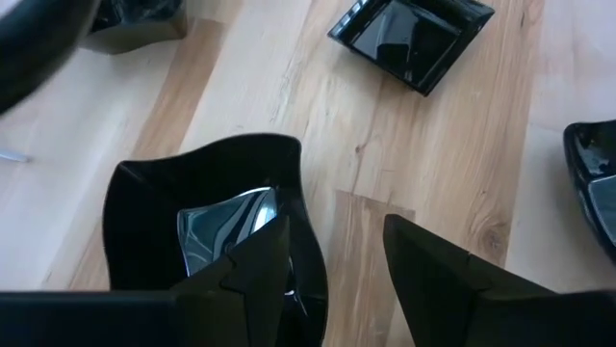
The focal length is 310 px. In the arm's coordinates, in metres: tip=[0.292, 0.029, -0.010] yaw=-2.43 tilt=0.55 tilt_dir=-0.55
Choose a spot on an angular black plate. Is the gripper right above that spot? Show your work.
Angular black plate: at (411, 34)
Spot straight below the gripper: (347, 230)
Offset right in the picture ≈ 0.036 m
Offset up in the picture ≈ 0.105 m
Picture right, in the arm's axes = (cos(yaw), sin(yaw)) = (cos(-2.43), sin(-2.43)) = (-0.757, -0.653)
Picture up, in the arm's axes = (-sin(yaw), cos(yaw)) = (0.653, -0.757)
Move = offset right · picture right + offset up · picture up = 0.036 · (-0.757, -0.653) + 0.105 · (0.653, -0.757) = (0.041, -0.103) m
Goal = tip + move = (0.292, 0.029) + (0.041, -0.103) = (0.333, -0.074) m
Distance to move = √(0.041² + (-0.103)²) = 0.111 m
Lined up (within 0.02 m)? 0.111 ≥ 0.02, so no
